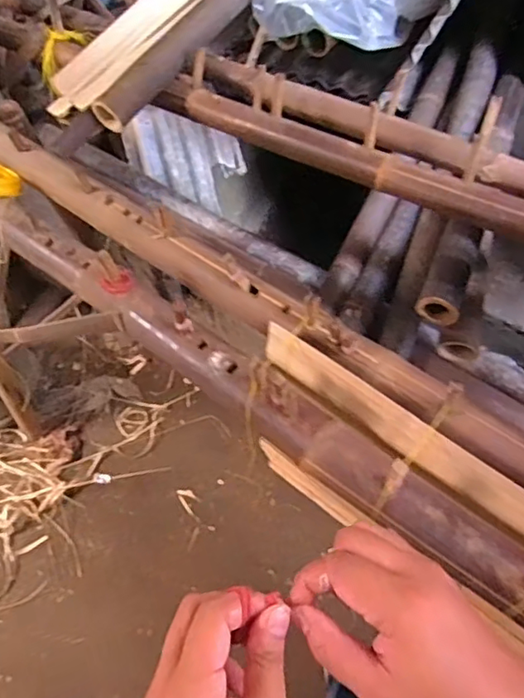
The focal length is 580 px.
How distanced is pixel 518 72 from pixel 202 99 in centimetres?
76.2

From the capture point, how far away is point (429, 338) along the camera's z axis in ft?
4.261

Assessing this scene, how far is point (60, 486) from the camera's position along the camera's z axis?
1.604 meters

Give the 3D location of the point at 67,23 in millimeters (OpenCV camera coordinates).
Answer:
(-418, -700, 1208)

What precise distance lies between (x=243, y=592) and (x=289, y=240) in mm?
2202

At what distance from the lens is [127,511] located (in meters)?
1.576

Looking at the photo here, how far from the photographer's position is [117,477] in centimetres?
161.5

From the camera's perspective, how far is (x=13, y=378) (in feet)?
4.790

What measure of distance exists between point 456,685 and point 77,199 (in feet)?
2.736

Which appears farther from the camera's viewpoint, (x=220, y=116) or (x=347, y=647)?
(x=220, y=116)

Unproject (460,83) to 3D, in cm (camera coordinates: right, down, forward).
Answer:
(48.6, -65.1, 136.4)

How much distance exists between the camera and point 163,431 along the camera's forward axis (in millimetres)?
1668

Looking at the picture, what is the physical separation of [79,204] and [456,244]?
689 millimetres

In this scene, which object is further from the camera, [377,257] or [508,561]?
[377,257]

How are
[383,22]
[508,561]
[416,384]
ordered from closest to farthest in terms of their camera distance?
[508,561]
[416,384]
[383,22]

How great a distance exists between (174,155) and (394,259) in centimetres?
81.3

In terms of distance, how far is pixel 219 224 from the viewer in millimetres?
1576

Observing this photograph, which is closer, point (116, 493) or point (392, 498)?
point (392, 498)

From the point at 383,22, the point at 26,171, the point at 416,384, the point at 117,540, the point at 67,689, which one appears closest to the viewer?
the point at 416,384

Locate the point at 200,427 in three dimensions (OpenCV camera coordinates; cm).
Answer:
(-17.4, 22.2, 166.3)

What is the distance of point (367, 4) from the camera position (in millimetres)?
1136

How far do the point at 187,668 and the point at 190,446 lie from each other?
1.342m

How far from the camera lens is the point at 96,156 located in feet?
5.813
